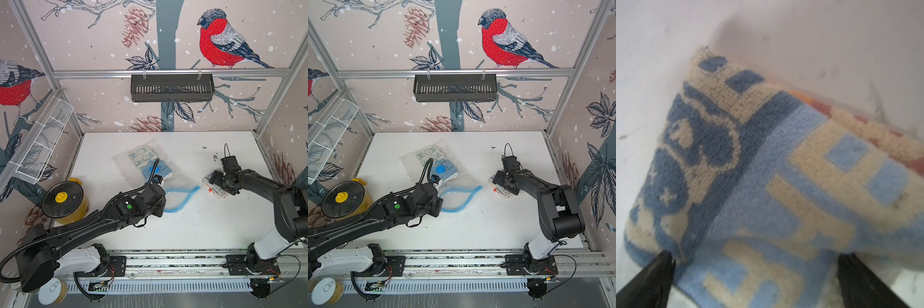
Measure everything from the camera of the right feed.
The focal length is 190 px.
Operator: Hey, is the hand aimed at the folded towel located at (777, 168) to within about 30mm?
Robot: Nope.
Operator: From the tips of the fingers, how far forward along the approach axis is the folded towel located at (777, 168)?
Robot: 0.7cm.
